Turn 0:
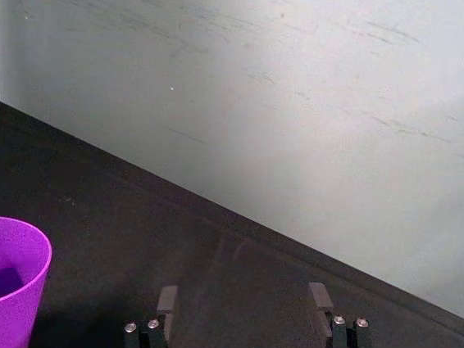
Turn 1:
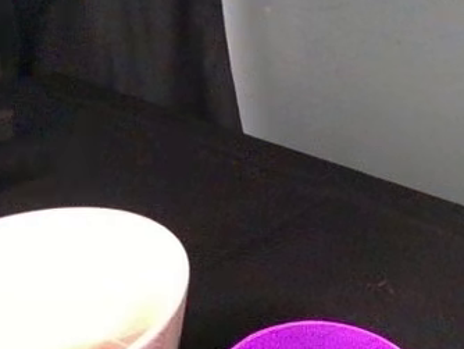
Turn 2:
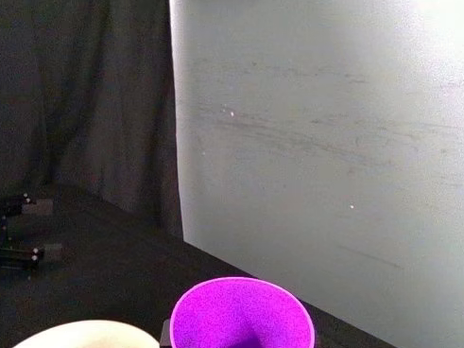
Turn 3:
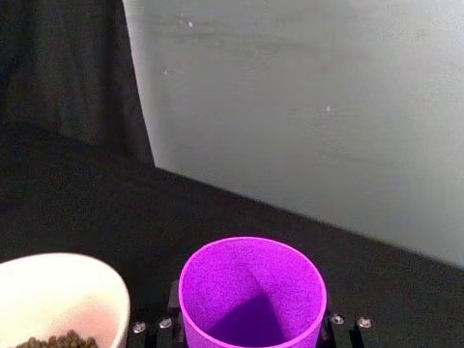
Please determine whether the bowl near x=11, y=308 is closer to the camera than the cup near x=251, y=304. no
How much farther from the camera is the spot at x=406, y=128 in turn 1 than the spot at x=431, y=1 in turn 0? 23.5 cm
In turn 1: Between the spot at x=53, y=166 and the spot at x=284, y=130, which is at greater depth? the spot at x=284, y=130
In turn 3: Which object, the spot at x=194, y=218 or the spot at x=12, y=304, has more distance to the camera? the spot at x=194, y=218
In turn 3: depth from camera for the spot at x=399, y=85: around 60.5 cm
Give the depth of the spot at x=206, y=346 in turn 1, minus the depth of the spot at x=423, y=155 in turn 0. -31.1 cm
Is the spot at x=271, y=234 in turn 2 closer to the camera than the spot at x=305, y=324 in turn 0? no
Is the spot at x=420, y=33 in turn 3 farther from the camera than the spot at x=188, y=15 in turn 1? no
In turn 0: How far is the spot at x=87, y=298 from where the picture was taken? around 24.9 cm
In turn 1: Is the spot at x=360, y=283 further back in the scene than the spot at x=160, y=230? yes
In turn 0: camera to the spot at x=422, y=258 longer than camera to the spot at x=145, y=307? yes
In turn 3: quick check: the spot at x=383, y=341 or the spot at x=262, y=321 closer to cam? the spot at x=262, y=321
